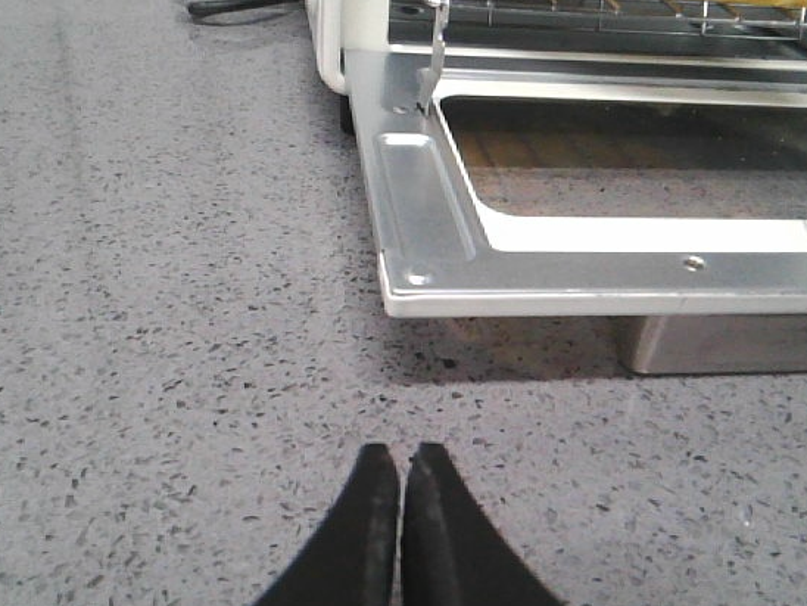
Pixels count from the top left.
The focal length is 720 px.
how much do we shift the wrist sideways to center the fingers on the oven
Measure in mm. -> Right by 87 mm
